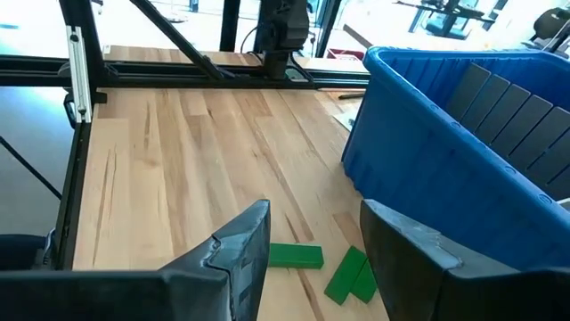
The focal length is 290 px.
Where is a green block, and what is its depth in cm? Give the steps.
Position in the image: (289, 255)
Endpoints: (296, 268), (297, 244)
Apparent span = sqrt((297 - 296)**2 + (268 - 244)**2) = 24 px
True span ~ 2.9 cm
Depth = focal length * true span / apparent span = 290 * 2.9 / 24 = 35.0 cm
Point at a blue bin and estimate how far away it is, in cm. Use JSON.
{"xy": [420, 166], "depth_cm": 31.8}
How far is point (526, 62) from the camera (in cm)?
51.8
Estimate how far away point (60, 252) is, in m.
0.30
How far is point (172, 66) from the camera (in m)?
0.60
